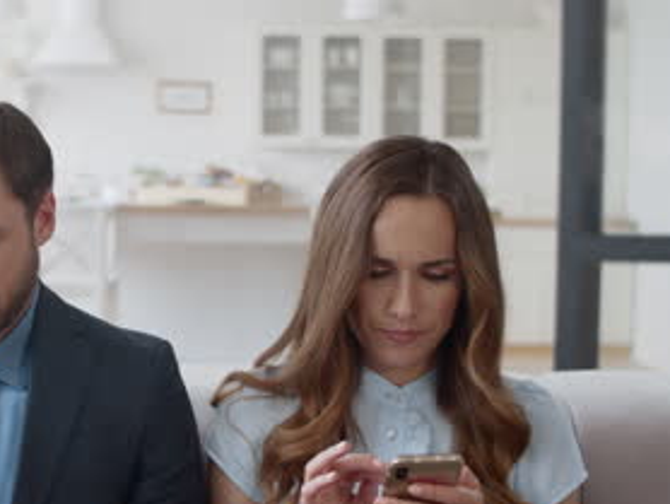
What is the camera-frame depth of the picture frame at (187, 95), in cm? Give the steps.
Edge pixels: (155, 96), (213, 98)
Actual span parallel to the image plane ≈ 36.4 cm
Apparent span = √((213 − 155)² + (98 − 96)²) = 58 px
Focal length ≈ 1280 px
Distance = focal length × actual span ÷ apparent span = 1280 × 36.4 ÷ 58 = 803.3 cm
